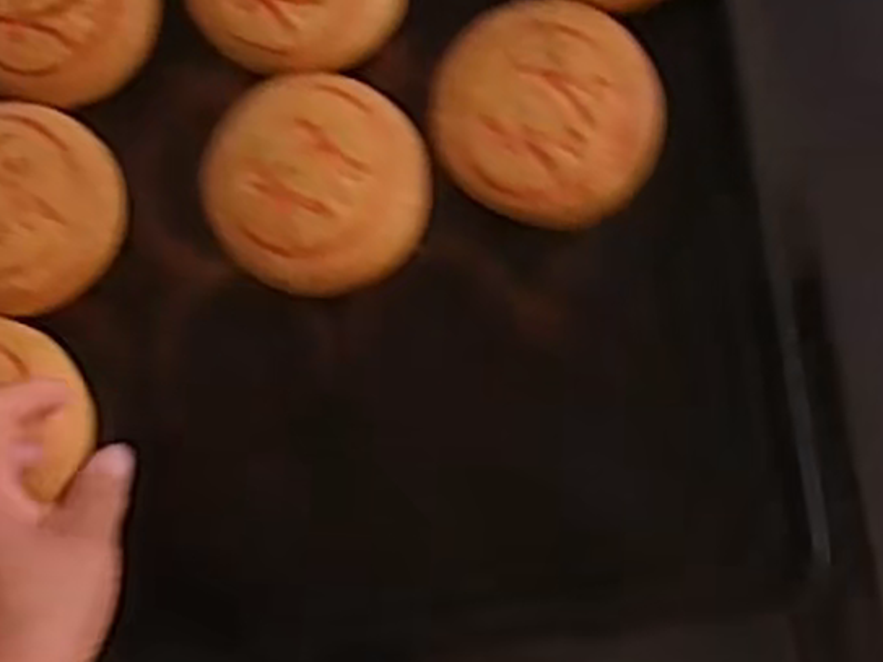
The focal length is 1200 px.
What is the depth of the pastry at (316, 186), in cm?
54.9
